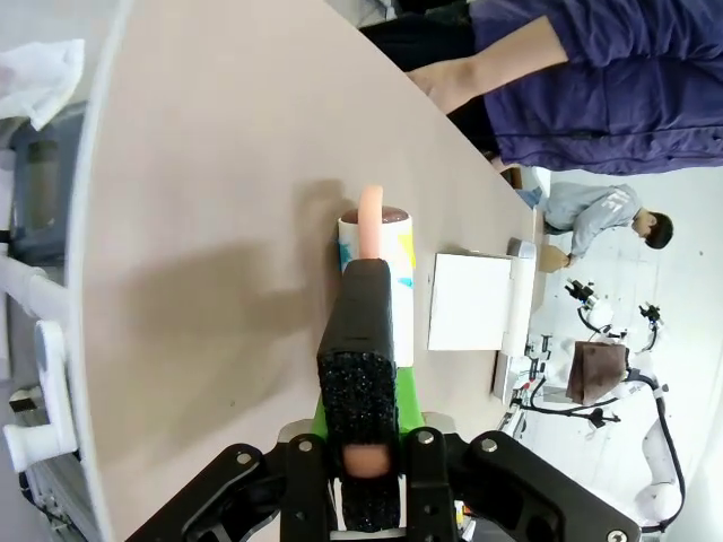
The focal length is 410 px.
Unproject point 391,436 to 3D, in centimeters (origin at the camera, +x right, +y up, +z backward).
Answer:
(0.6, -3.9, -10.4)

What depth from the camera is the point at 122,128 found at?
12.1 centimetres

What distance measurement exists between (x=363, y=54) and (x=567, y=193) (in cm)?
238.4

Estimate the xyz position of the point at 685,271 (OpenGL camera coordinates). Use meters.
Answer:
(2.929, 0.191, -2.988)

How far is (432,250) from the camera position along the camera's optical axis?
404mm

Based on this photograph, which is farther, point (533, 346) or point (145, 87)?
point (533, 346)

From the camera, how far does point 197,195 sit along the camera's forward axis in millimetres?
157

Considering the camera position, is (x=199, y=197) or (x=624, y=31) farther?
(x=624, y=31)

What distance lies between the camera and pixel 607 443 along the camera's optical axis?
10.911ft

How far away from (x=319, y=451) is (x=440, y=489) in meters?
0.03

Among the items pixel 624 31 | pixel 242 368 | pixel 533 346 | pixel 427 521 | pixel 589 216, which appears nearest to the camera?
pixel 427 521

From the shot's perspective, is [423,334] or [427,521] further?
[423,334]

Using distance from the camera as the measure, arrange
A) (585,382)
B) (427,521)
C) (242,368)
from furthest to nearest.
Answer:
1. (585,382)
2. (242,368)
3. (427,521)

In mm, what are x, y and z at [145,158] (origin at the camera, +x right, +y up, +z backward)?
(-84, 50, -132)

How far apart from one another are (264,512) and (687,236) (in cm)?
418.1

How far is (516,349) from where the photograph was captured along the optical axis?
42.9cm

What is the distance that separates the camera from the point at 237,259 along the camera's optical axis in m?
0.18

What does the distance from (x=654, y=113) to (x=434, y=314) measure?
1.418ft

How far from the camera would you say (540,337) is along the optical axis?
123.05 inches

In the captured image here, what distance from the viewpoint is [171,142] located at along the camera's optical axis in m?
0.14

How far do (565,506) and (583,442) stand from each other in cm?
420.6

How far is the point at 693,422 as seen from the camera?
2898mm

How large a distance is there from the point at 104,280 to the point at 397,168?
0.789 ft
